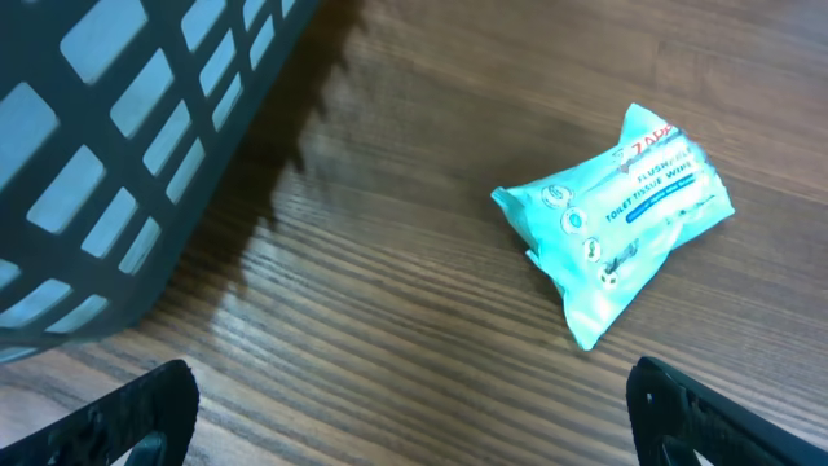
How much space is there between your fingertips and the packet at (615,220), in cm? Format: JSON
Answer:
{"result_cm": 14.7}
